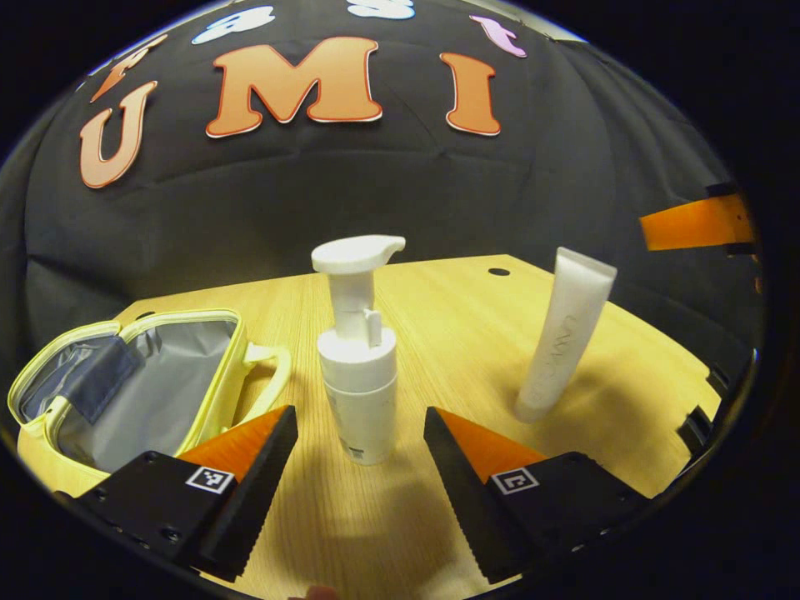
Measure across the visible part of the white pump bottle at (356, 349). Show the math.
Physical size ≈ 3.9 cm
Endpoints: (317, 347), (395, 351)
Apparent size = √((395 - 317)² + (351 - 347)²) = 78 px
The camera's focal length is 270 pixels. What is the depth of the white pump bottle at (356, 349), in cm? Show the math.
Distance from the camera = focal length · physical size / apparent size = 270 · 3.9 / 78 = 13.5 cm
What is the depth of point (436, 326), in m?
0.39
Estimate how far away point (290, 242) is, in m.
0.61
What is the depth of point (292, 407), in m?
0.14
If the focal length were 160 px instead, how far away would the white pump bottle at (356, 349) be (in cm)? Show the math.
Distance from the camera = focal length · physical size / apparent size = 160 · 3.9 / 78 = 8.0 cm
